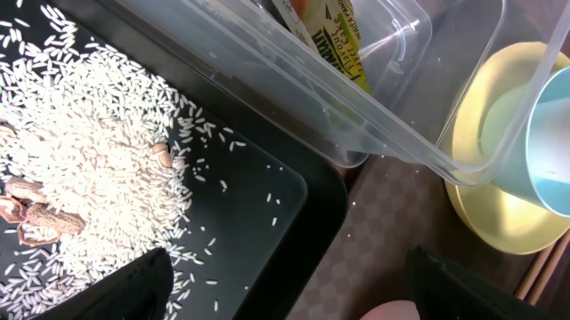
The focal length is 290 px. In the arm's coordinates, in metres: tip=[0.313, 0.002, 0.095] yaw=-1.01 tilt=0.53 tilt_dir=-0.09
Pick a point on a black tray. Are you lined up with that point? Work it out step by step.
Black tray: at (307, 183)
Spot straight below the gripper: (233, 204)
Offset right in the image ≈ 0.052 m
Offset up in the image ≈ 0.013 m
Image right, in the arm's axes = (cos(yaw), sin(yaw)) = (cos(-1.01), sin(-1.01)) = (0.532, -0.847)
Image up, in the arm's axes = (-sin(yaw), cos(yaw)) = (0.847, 0.532)
Move = offset right × image right + offset up × image up = 0.052 × (0.532, -0.847) + 0.013 × (0.847, 0.532) = (0.039, -0.037) m
New position = tip + move = (0.313, 0.002) + (0.039, -0.037) = (0.352, -0.035) m
Length of the move = √(0.039² + (-0.037)²) = 0.054 m
Lined up (within 0.02 m)? 0.054 ≥ 0.02, so no
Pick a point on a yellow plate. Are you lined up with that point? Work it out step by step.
Yellow plate: at (513, 225)
Spot straight below the gripper: (233, 204)
Offset right in the image ≈ 0.258 m
Offset up in the image ≈ -0.032 m
Image right, in the arm's axes = (cos(yaw), sin(yaw)) = (cos(-1.01), sin(-1.01)) = (0.532, -0.847)
Image up, in the arm's axes = (-sin(yaw), cos(yaw)) = (0.847, 0.532)
Move = offset right × image right + offset up × image up = 0.258 × (0.532, -0.847) + (-0.032) × (0.847, 0.532) = (0.110, -0.236) m
New position = tip + move = (0.313, 0.002) + (0.110, -0.236) = (0.423, -0.234) m
Length of the move = √(0.110² + (-0.236)²) = 0.260 m
Lined up (within 0.02 m)? 0.260 ≥ 0.02, so no
